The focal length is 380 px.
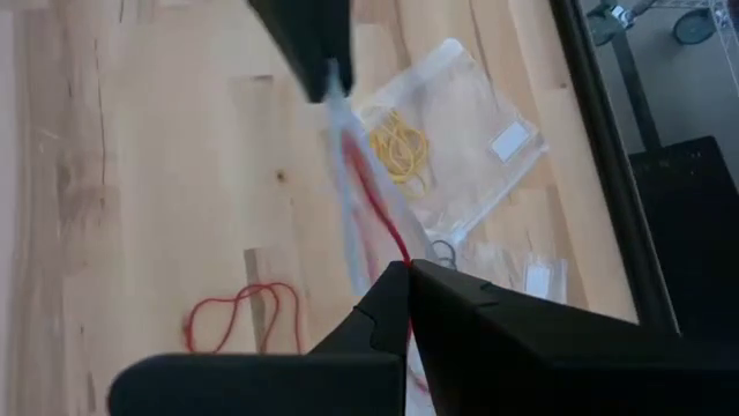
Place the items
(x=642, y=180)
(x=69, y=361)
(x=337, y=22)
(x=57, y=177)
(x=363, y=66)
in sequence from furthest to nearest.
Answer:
(x=642, y=180)
(x=363, y=66)
(x=57, y=177)
(x=69, y=361)
(x=337, y=22)

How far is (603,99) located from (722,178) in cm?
40.1

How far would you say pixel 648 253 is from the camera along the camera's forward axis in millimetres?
362

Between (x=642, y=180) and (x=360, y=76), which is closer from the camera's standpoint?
(x=360, y=76)

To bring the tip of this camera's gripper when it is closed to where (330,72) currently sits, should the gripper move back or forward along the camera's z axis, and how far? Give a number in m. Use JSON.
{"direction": "back", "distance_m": 0.028}

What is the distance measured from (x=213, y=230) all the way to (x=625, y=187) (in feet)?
1.288

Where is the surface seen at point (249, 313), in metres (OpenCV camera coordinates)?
(-0.098, 0.084, 0.301)

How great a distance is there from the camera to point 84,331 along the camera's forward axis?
0.911 ft

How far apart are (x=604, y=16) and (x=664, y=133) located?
0.466m

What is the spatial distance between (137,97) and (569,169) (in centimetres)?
41.3

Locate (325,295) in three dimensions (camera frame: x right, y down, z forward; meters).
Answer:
(-0.039, 0.071, 0.314)

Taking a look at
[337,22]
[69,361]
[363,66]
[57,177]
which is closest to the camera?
[337,22]

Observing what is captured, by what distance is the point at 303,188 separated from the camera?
32.8 cm

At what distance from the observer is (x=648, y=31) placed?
55.21 inches

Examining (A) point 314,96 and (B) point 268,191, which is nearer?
(A) point 314,96

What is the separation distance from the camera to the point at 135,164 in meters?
0.306

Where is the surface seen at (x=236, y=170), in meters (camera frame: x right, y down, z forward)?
(-0.116, -0.034, 0.320)

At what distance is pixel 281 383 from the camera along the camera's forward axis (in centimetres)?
3.5

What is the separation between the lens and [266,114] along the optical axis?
334 mm

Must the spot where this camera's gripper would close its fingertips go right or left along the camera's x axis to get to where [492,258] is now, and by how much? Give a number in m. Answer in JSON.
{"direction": "right", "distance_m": 0.102}

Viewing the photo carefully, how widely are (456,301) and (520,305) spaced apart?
0.011m

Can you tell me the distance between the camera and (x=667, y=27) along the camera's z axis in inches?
55.95

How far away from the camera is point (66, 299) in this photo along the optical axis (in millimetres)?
279

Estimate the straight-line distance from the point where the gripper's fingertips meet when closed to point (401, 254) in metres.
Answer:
0.224

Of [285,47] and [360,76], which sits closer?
[285,47]

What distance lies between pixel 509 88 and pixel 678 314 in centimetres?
44.3

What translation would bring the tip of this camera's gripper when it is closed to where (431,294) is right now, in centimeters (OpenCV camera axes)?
(0.3, 0.0, -2.6)
